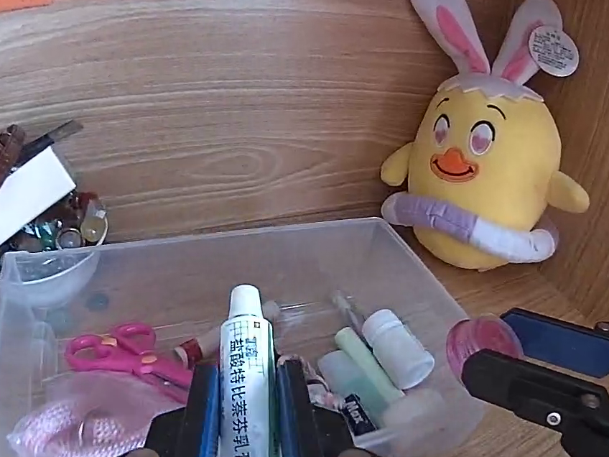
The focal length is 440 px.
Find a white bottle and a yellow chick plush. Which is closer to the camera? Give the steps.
White bottle: at (400, 353), depth ≈ 25.3 cm
Yellow chick plush: at (480, 171), depth ≈ 32.0 cm
Comparison: 25.3 < 32.0
Answer: white bottle
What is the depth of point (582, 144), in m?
0.319
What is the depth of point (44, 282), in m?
0.264
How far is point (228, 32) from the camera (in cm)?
31.3
